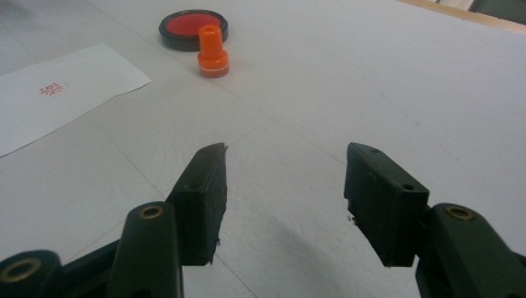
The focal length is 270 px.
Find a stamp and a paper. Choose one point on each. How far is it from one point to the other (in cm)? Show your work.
Stamp: pixel (212, 51), depth ≈ 21.9 cm
Paper: pixel (67, 93), depth ≈ 21.5 cm
Offset in the image plane ≈ 12.1 cm
Depth offset = 21.9 - 21.5 = 0.4 cm
Straight-line distance = sqrt(offset in the image plane^2 + depth offset^2) = sqrt(12.1^2 + 0.4^2) = 12.1 cm
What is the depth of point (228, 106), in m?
0.208
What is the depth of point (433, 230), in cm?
6.5
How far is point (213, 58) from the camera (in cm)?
22.2
